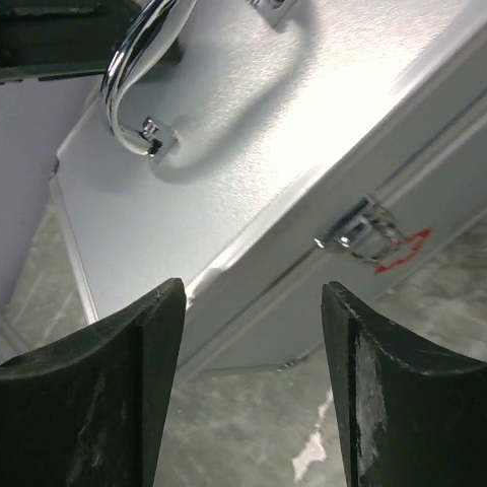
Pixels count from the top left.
- The gripper must shift which way to line up with the chrome latch at (x=365, y=235), left or right?
- Right
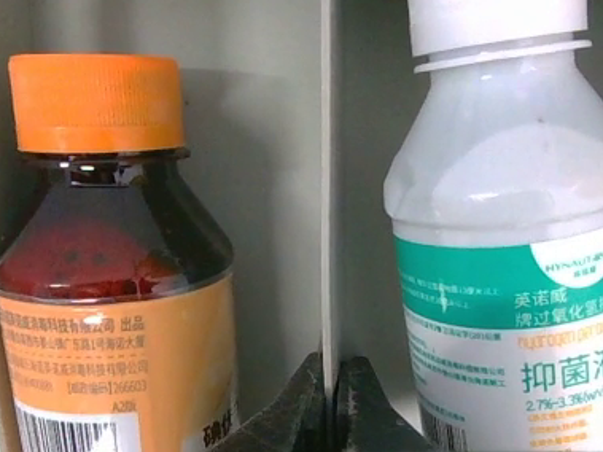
- The gripper must shift which way to line up with the brown orange-capped bottle at (x=113, y=280), left or right?
- Left
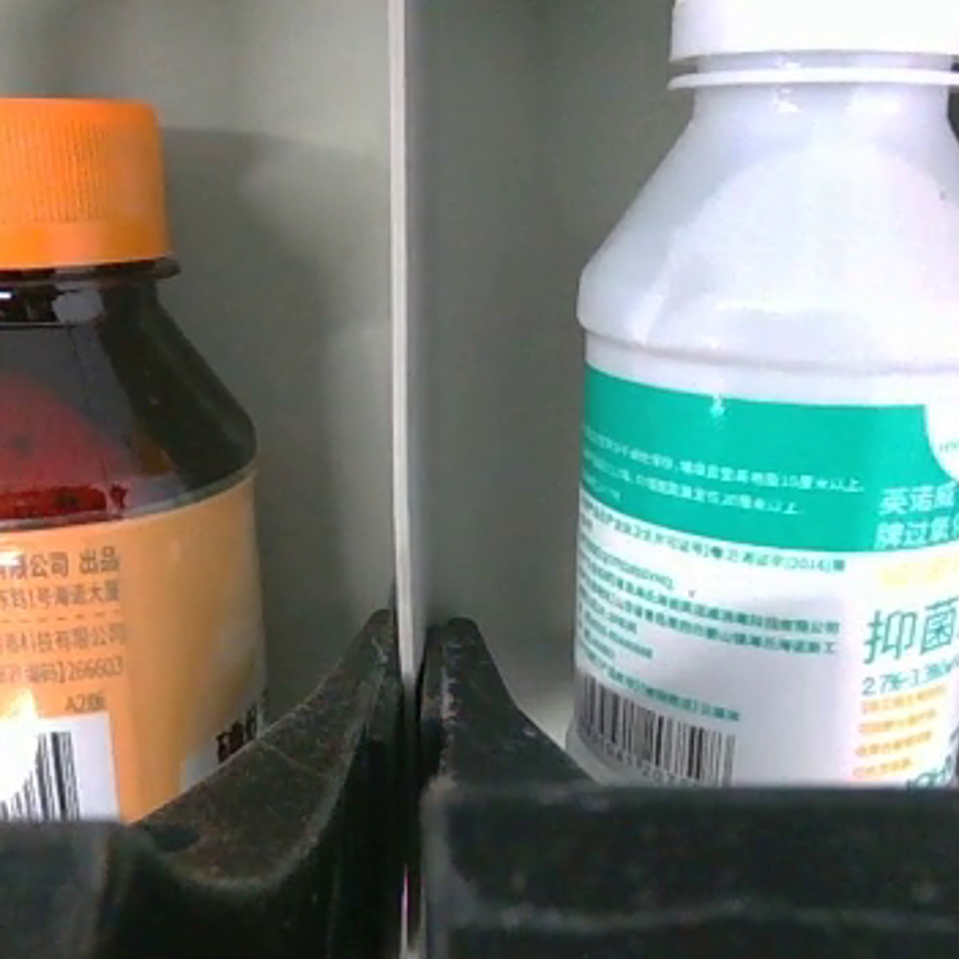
- The gripper must shift which way to line up with the orange label at (x=69, y=670), left or right?
- Left
